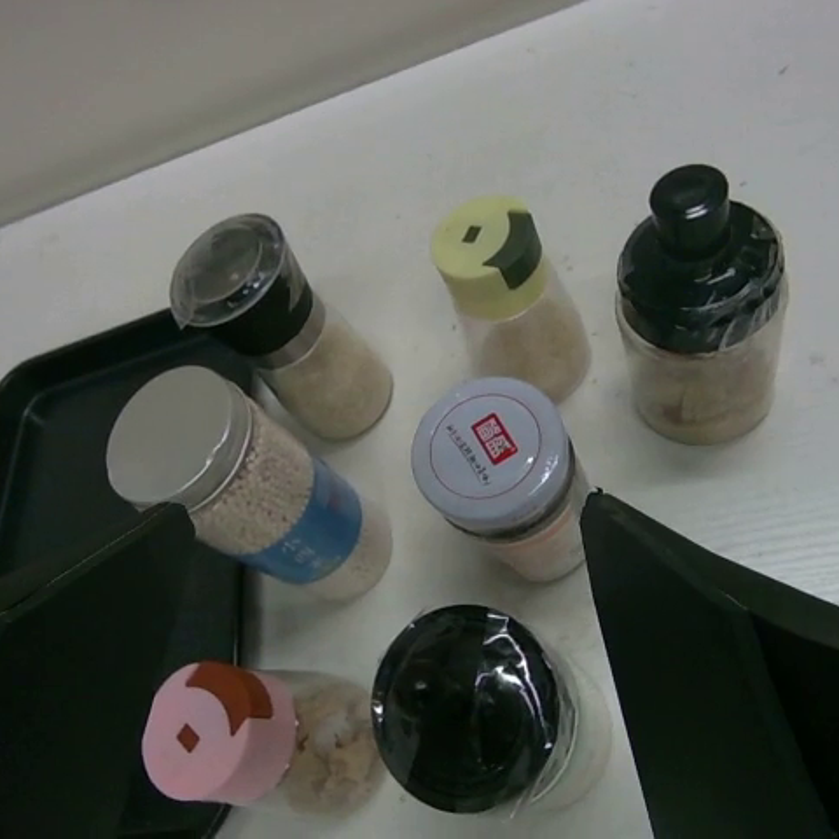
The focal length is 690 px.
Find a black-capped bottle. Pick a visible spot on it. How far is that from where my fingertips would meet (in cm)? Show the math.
Where the fingertips would meet: pixel (383, 515), depth ≈ 14.9 cm
Black-capped bottle: pixel (701, 266), depth ≈ 24.1 cm
Ahead = object depth - fingertip depth = 24.1 - 14.9 = 9.2 cm
Right of the fingertips ≈ 10.9 cm
Down from the fingertips ≈ -7.5 cm
Total distance = sqrt(ahead^2 + right^2 + down^2) = sqrt(9.2^2 + 10.9^2 + (-7.5)^2) = 16.1 cm
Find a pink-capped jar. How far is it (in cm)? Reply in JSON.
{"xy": [235, 734], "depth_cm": 23.8}
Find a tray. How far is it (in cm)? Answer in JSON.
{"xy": [37, 497], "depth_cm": 48.8}
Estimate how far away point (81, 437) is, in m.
0.500
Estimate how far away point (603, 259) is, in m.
0.400
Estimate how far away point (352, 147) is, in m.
0.536
